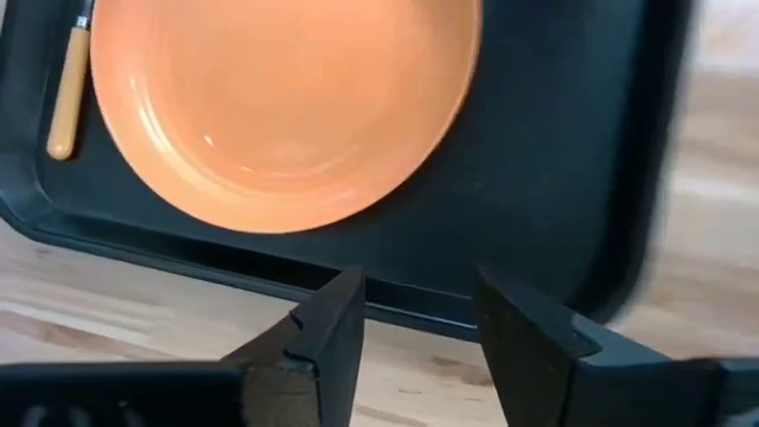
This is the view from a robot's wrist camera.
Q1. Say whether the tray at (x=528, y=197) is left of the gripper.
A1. No

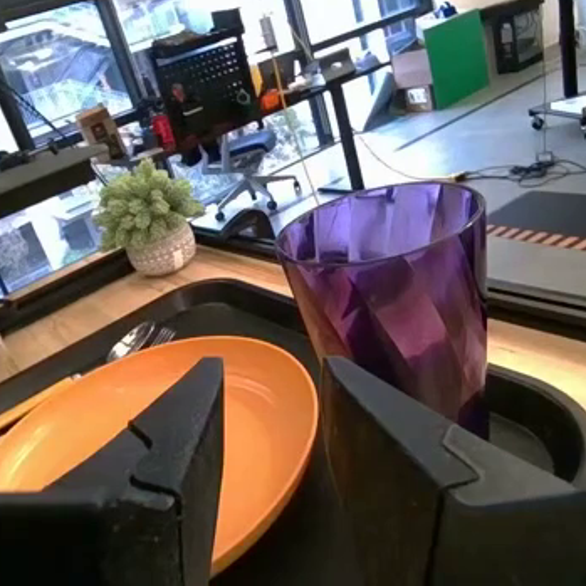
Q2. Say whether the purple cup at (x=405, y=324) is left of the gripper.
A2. No

